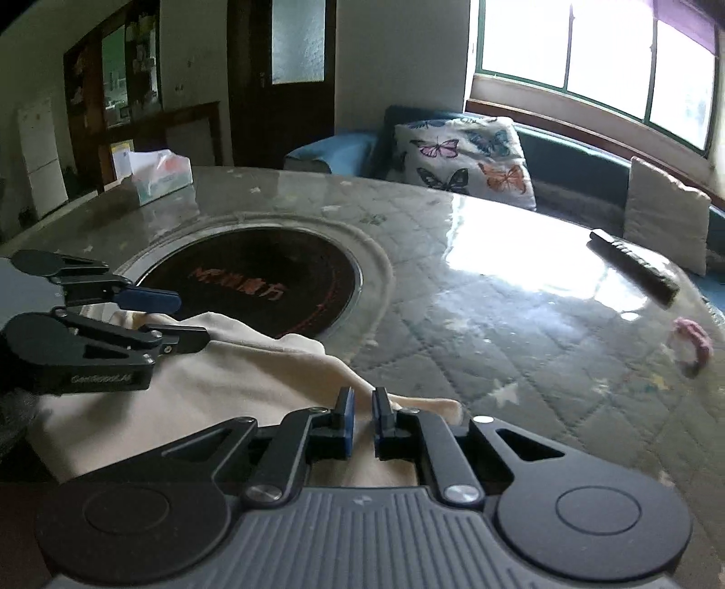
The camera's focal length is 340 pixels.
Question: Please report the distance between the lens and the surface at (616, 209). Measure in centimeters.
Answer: Maybe 133.8cm.

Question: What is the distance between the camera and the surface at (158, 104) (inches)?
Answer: Its depth is about 81.2in.

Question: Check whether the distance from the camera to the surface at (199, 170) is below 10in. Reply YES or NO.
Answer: NO

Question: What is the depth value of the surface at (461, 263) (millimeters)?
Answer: Around 334mm.

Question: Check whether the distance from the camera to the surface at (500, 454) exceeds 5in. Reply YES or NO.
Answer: NO

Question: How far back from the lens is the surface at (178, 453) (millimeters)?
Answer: 66mm from the camera.

